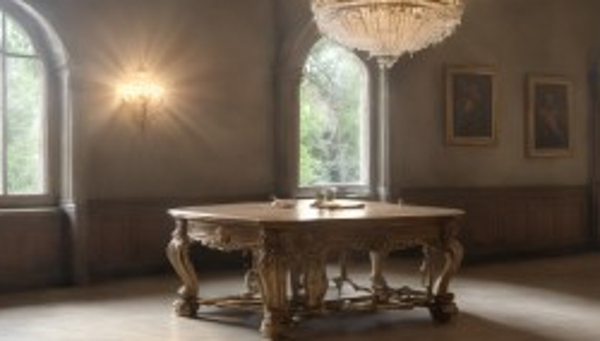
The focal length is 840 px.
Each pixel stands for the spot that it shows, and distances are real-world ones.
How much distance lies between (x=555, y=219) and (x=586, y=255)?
65 centimetres

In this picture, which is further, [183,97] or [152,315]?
[183,97]

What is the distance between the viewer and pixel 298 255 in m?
6.11

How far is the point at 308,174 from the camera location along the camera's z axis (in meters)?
9.99

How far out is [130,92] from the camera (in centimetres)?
875

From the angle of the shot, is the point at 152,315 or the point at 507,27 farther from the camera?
the point at 507,27

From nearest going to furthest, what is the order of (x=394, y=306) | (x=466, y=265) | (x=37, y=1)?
1. (x=394, y=306)
2. (x=37, y=1)
3. (x=466, y=265)

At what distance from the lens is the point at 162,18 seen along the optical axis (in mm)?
8937

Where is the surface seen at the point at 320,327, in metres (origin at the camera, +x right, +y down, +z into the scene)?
(0.16, 1.20, 6.44)

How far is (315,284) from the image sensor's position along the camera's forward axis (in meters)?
6.41

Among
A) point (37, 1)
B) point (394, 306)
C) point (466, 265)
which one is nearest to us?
point (394, 306)

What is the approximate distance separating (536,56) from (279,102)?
3.68 meters

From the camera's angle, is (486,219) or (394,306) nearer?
(394,306)

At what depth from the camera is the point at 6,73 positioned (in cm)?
844

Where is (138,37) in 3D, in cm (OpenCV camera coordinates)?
(-166, -138, 881)

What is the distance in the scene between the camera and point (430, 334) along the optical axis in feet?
20.2

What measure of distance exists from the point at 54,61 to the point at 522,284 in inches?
205

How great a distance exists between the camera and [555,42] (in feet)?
36.3

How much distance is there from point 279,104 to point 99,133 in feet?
6.69

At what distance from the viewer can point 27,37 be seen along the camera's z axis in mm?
8567

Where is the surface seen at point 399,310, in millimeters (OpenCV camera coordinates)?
(845, 1183, 7086)

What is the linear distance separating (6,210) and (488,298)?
4.71 meters

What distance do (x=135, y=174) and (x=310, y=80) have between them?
2429mm
